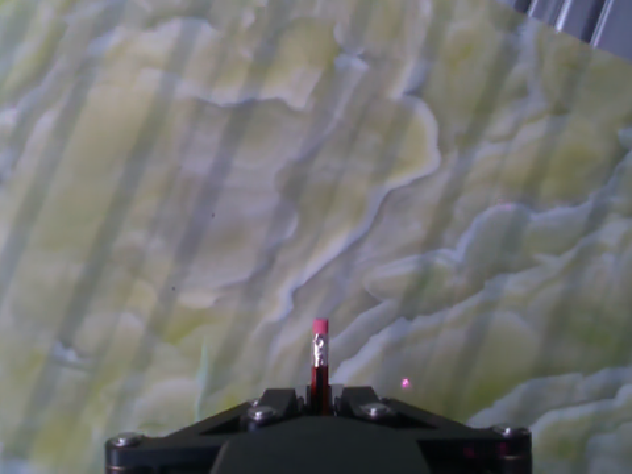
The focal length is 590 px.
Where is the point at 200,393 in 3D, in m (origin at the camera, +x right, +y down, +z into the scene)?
(-0.058, 0.079, 0.305)

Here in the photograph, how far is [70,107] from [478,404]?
0.258 m

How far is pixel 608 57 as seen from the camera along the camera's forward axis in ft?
1.045

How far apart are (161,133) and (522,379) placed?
22.7cm

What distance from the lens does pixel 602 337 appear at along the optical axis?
31.6 centimetres

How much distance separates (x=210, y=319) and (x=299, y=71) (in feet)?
0.445

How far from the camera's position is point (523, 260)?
0.314 meters

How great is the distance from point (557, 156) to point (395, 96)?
92 millimetres

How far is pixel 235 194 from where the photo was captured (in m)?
0.306

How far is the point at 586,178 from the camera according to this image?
31.6cm

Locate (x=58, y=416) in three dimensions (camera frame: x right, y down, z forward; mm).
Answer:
(-128, 89, 301)

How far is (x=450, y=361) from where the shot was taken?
12.26 inches

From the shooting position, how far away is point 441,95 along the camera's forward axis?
1.025 ft

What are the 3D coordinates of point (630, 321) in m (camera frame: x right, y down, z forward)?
(0.168, 0.045, 0.317)

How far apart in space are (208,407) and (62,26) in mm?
205

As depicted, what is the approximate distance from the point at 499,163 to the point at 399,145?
5.4 cm

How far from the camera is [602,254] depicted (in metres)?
0.316

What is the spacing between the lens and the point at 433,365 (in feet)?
1.020
